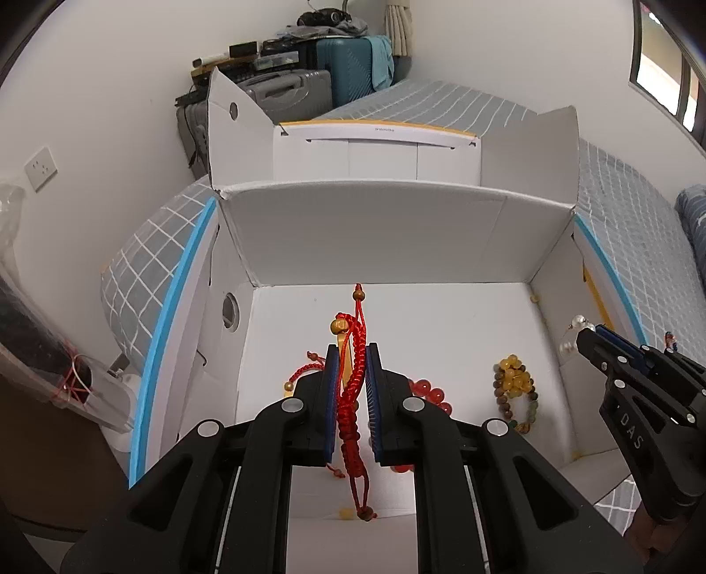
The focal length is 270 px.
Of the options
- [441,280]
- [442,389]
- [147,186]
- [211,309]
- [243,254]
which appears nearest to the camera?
[211,309]

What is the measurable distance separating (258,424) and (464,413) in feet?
0.644

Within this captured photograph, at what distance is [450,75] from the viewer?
0.849m

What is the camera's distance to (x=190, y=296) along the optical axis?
0.145 m

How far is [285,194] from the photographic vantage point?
0.628 feet

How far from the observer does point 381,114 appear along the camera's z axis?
0.663m

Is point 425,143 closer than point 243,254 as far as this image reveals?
No

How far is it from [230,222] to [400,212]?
0.458 ft

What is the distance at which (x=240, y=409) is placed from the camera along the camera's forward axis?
20.3 centimetres

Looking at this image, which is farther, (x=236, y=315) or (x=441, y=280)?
(x=441, y=280)

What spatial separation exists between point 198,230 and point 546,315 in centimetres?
34.8

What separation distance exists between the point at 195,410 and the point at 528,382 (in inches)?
10.62

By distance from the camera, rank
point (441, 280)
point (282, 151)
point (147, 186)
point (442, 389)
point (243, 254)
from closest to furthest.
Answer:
point (442, 389) → point (243, 254) → point (441, 280) → point (282, 151) → point (147, 186)

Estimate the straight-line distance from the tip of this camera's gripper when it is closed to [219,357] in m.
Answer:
0.117

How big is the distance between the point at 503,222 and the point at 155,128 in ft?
2.821

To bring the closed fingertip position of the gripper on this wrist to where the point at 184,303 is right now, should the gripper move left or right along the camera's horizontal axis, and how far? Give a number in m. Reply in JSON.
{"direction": "left", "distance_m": 0.098}

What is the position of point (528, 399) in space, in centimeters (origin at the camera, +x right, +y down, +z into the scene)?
(16.9, 10.3, 20.2)

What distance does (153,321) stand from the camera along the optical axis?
254mm

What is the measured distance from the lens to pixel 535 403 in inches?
7.74

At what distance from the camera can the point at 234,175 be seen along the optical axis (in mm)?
218

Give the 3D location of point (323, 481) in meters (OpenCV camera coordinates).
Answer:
(-0.021, 0.148, 0.172)

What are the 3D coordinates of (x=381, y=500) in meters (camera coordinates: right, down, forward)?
(0.023, 0.161, 0.162)

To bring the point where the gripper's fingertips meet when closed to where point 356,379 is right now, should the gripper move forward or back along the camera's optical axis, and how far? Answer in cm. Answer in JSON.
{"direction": "back", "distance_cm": 2.4}

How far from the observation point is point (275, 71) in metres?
0.600

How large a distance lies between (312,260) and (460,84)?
117.6 centimetres

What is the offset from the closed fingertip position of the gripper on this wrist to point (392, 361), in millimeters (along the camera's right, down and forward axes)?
(37, 28, 102)

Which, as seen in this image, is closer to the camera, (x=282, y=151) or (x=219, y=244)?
(x=219, y=244)
